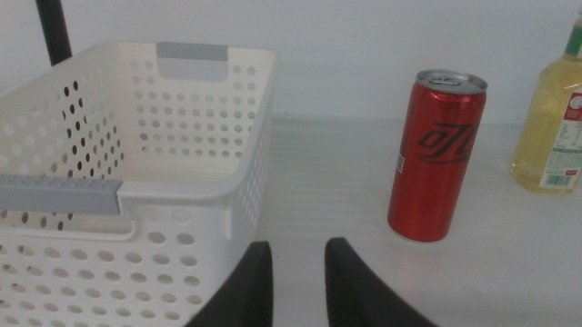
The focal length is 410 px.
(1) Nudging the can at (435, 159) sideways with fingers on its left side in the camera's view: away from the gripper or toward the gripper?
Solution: Away from the gripper.
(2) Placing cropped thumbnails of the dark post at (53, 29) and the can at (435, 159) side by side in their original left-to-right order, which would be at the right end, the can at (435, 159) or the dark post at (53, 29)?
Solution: The can.
